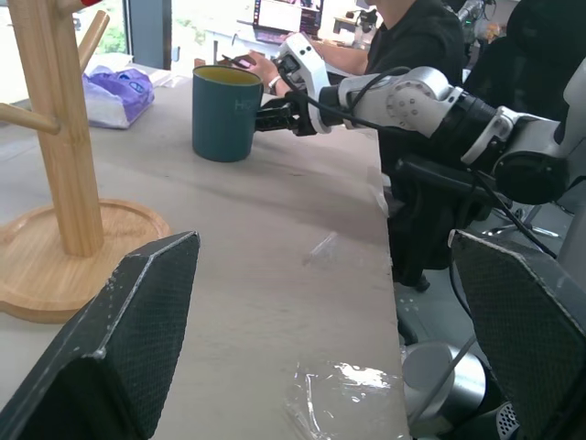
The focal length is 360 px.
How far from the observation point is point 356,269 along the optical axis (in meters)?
0.32

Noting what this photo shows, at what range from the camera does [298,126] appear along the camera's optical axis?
448mm

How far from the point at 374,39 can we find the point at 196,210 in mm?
788

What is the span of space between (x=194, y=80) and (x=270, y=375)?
321 mm

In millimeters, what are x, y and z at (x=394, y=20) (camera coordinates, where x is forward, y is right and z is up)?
(877, 246, 495)

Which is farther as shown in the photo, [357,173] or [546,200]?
[357,173]

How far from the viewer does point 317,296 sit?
28.6 centimetres

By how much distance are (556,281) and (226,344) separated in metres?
0.20

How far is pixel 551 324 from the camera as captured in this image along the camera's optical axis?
0.06 meters

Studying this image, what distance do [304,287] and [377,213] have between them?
0.16 meters

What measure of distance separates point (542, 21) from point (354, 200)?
786 mm

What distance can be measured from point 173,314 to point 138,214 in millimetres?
255

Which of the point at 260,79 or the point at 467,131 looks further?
the point at 260,79

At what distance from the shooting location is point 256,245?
0.32 metres

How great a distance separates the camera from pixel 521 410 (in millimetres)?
71

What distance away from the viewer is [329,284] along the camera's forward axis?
11.78 inches

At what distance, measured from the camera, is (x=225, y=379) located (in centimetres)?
21.5

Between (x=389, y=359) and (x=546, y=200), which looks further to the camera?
(x=546, y=200)

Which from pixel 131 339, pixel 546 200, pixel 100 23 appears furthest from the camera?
pixel 546 200

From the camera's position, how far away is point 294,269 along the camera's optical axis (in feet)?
1.00

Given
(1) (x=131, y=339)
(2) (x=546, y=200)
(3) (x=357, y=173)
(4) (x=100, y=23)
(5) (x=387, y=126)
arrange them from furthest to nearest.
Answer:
(3) (x=357, y=173) → (5) (x=387, y=126) → (2) (x=546, y=200) → (4) (x=100, y=23) → (1) (x=131, y=339)

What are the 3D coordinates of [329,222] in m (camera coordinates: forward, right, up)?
(0.374, 0.037, 0.000)

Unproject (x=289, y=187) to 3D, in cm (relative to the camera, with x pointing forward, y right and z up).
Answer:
(42.1, -0.4, 4.0)
